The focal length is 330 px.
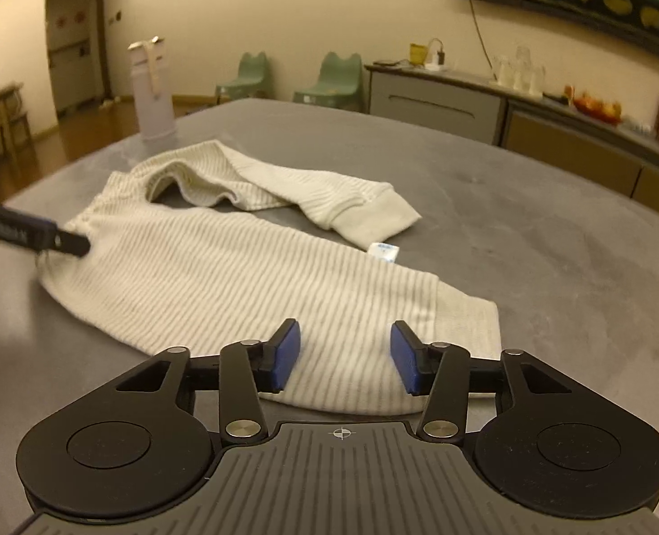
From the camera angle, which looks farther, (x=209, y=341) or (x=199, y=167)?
(x=199, y=167)

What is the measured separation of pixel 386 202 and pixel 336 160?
13.3 centimetres

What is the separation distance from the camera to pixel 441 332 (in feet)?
0.48

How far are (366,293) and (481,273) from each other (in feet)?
0.28

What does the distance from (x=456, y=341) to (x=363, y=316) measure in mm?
51

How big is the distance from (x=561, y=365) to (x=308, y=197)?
0.21 metres

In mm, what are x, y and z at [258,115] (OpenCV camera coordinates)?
(-127, -264, 532)

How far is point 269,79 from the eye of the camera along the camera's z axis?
2.08 meters

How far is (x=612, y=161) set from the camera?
83.4cm

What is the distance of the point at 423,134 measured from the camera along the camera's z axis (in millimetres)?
445

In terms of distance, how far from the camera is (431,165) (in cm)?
35.2

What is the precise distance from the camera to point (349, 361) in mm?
157

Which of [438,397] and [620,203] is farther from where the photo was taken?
[620,203]

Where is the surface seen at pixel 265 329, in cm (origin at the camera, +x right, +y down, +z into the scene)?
(-3.4, 3.2, 17.1)

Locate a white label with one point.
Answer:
[384, 251]

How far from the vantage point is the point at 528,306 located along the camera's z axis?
7.22 inches

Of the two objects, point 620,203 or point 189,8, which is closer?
point 620,203

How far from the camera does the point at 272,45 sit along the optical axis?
1.91 m
